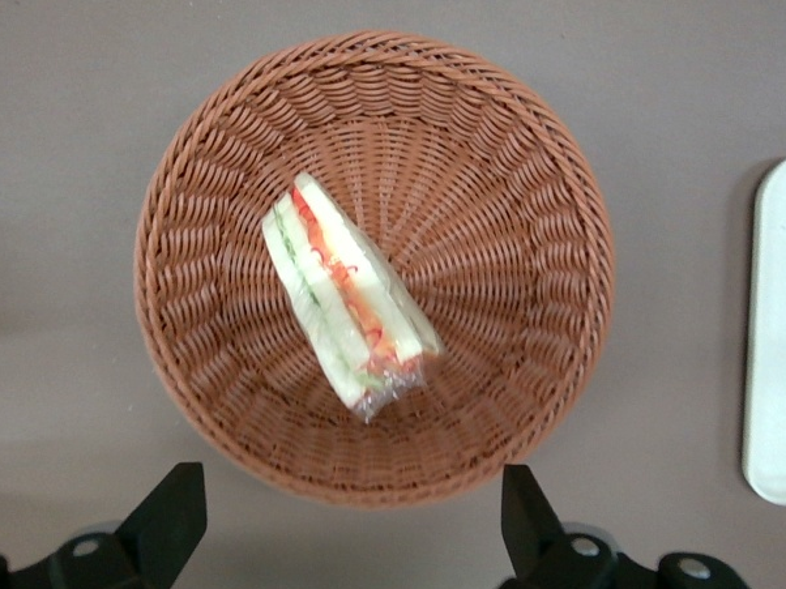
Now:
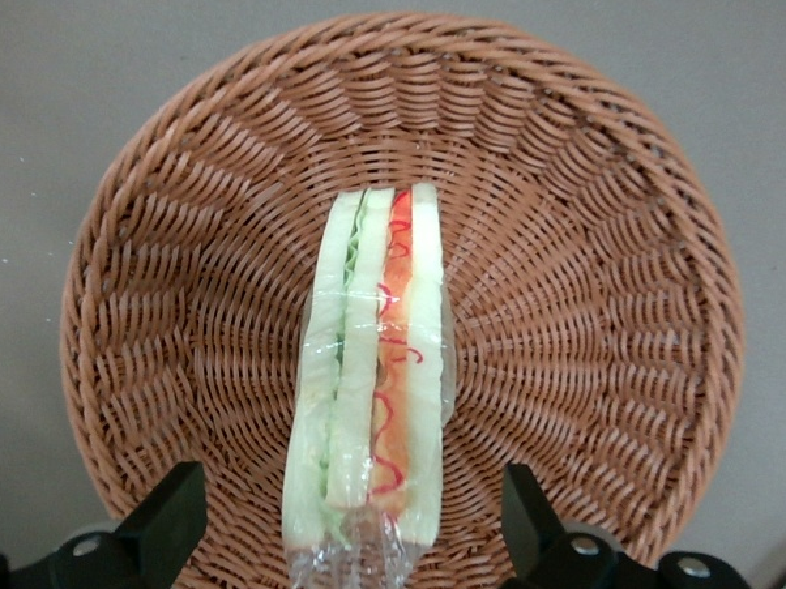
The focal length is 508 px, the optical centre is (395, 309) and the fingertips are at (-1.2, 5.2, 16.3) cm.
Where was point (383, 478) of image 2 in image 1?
[373, 339]
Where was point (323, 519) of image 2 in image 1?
[360, 381]
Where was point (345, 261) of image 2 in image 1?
[287, 253]
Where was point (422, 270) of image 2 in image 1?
[327, 224]
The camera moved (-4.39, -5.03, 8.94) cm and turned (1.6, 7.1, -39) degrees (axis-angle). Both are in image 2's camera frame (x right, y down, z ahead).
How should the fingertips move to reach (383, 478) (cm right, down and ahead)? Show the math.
Same point in image 1: (373, 339)
Lens distortion: small
Without the rotation = (373, 339) rotated by (-1.6, -7.1, 39) degrees = (295, 311)
Shift in y = 311 - 478 = -167 px
Pixels from centre = 311 - 309 = 2 px
Depth = (focal length * move down - pixels from centre * move ahead) / shift = (508 * (-5.03) - 2 * 8.94) / (-167) = (-2555.24 - 17.88) / (-167) = -2573.12 / (-167) = 15.4 cm
Right of the camera = (x - centre x) * depth / focal length = (383 - 395) * 15.4 / 508 = -0.4 cm
Down from the camera = (y - centre y) * depth / focal length = (478 - 309) * 15.4 / 508 = 5.1 cm
From the fingertips = (right, down, depth) - fingertips = (-0.4, 5.1, 15.4) - (-1.2, 5.2, 16.3) = (0.8, -0.1, -0.9) cm
Would the fingertips close on that exact spot? yes
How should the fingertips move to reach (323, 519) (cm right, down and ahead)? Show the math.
Same point in image 1: (360, 381)
Lens distortion: small
Without the rotation = (360, 381) rotated by (-1.6, -7.1, 39) degrees = (257, 336)
Shift in y = 336 - 519 = -183 px
Pixels from centre = 336 - 309 = 27 px
Depth = (focal length * move down - pixels from centre * move ahead) / shift = (508 * (-5.03) - 27 * 8.94) / (-183) = (-2555.24 - 241.38) / (-183) = -2796.62 / (-183) = 15.3 cm
Right of the camera = (x - centre x) * depth / focal length = (323 - 395) * 15.3 / 508 = -2.2 cm
Down from the camera = (y - centre y) * depth / focal length = (519 - 309) * 15.3 / 508 = 6.3 cm
From the fingertips = (right, down, depth) - fingertips = (-2.2, 6.3, 15.3) - (-1.2, 5.2, 16.3) = (-1.0, 1.1, -1.0) cm
Would the fingertips close on that exact spot? yes
